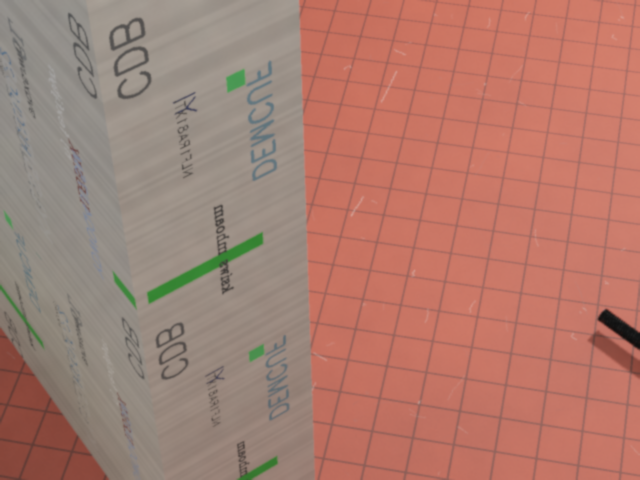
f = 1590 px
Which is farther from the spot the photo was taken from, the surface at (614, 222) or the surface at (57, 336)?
surface at (614, 222)
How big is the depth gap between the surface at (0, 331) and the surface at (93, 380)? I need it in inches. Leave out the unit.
3.8
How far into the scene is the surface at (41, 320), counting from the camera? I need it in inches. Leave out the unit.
21.0
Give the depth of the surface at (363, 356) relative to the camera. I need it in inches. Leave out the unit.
23.4
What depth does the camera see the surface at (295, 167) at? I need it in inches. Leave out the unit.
16.7
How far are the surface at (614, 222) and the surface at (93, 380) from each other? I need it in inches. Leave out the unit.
9.2
